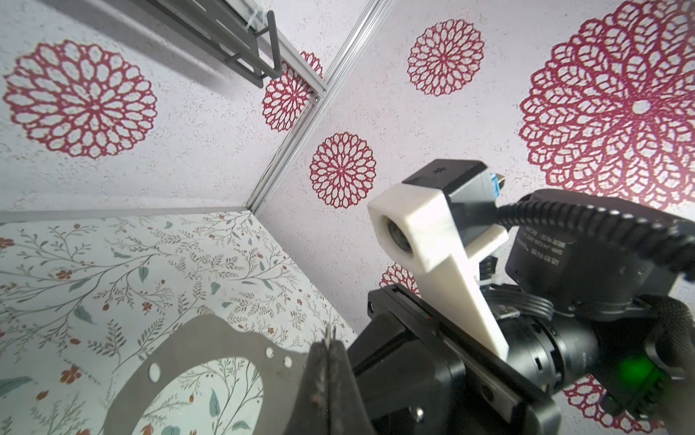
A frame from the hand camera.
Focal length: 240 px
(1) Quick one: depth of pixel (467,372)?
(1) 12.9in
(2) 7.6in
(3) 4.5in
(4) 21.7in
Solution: 3
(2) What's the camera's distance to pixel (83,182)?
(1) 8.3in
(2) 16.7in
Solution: 2
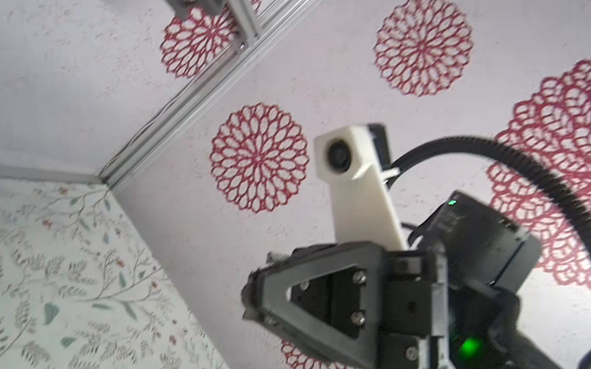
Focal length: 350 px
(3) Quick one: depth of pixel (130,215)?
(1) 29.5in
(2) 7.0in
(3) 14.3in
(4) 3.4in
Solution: 1
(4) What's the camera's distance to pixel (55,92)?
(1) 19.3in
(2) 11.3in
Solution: 1
